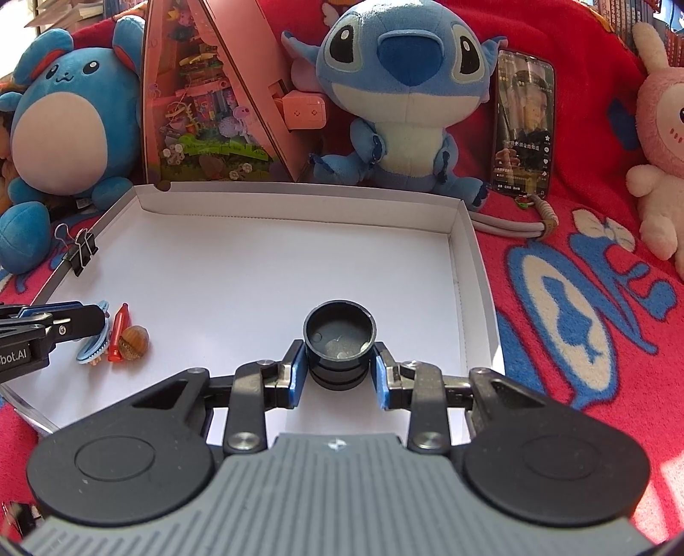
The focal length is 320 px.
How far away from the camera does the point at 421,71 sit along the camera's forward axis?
0.622 feet

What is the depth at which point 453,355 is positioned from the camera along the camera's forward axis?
17.0 cm

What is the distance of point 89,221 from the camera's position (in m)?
0.279

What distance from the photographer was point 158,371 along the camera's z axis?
162 millimetres

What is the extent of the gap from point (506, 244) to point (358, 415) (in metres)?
0.182

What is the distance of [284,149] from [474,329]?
21.4 cm

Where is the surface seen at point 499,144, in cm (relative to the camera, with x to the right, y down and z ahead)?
(16.8, -13.4, 28.4)

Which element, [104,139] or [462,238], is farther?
[104,139]

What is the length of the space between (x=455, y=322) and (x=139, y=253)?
24.9 centimetres

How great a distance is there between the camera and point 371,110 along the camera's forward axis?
0.748 ft

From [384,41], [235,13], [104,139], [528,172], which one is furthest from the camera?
[528,172]

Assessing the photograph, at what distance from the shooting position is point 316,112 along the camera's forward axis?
26.0 centimetres

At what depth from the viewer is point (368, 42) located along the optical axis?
0.607 ft

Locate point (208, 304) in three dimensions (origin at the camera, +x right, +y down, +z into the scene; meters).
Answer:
(-0.086, 0.021, 0.197)

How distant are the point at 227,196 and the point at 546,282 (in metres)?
0.264

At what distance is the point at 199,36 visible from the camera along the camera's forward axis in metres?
0.201

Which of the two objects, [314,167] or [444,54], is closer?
[444,54]

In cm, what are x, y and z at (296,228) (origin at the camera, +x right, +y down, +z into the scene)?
(-3.4, -3.5, 24.9)

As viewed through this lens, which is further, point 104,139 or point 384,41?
point 104,139

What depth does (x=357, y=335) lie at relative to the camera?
136mm

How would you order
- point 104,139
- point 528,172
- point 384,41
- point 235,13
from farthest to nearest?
point 528,172, point 104,139, point 235,13, point 384,41

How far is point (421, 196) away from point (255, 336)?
15.4cm

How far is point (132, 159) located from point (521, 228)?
39.8 centimetres
